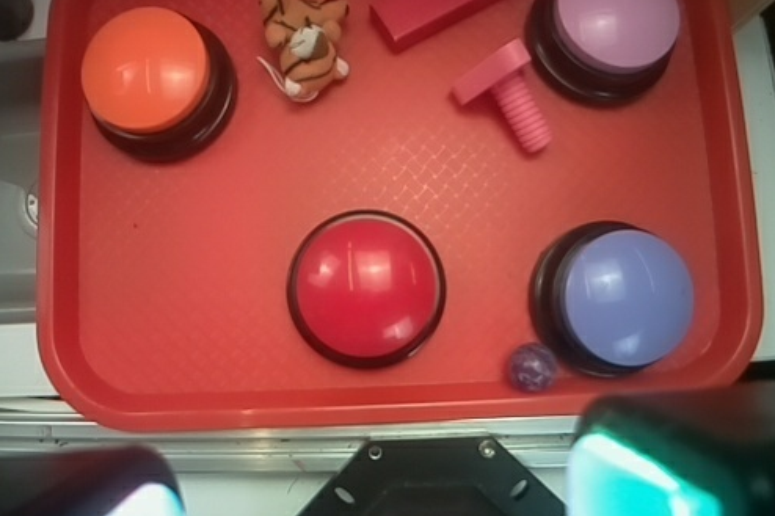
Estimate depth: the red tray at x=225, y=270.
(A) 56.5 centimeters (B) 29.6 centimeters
(B) 29.6 centimeters

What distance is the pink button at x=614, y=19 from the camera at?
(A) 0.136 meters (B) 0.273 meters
(B) 0.273 meters

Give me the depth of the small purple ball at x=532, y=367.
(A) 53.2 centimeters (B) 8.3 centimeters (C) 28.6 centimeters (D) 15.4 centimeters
(C) 28.6 centimeters

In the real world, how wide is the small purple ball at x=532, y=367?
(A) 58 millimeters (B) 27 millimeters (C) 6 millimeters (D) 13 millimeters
(B) 27 millimeters

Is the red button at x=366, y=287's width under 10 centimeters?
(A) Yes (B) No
(A) Yes

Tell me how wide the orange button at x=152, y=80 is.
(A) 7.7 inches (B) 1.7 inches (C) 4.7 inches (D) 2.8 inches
(D) 2.8 inches

